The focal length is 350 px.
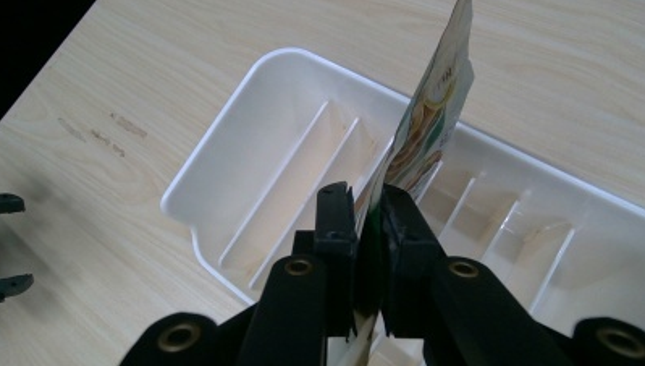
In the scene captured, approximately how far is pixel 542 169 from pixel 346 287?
0.434ft

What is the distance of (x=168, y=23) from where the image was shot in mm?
356

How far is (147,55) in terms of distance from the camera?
1.147 feet

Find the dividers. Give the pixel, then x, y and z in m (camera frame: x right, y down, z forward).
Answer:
(295, 174), at (-0.022, -0.007, 0.283)

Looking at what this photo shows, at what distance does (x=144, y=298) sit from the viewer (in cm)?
28.4

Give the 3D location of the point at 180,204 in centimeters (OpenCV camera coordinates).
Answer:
(-8.5, 1.3, 20.9)

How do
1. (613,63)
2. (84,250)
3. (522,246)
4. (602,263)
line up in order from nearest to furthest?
(602,263)
(522,246)
(613,63)
(84,250)

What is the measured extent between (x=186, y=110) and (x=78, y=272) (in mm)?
170

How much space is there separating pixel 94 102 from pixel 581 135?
42.7 centimetres

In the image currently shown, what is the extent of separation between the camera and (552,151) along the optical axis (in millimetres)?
252

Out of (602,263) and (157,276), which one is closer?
(602,263)

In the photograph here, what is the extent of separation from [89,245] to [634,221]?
1.241ft

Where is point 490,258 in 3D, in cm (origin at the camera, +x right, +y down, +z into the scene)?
(11.4, 5.1, 23.5)

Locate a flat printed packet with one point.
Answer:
[425,112]

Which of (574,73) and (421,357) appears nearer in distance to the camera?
(421,357)

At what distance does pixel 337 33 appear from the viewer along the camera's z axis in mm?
313

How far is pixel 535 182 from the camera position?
0.172m

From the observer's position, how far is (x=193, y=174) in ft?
0.676

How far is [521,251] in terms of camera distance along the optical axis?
230 mm
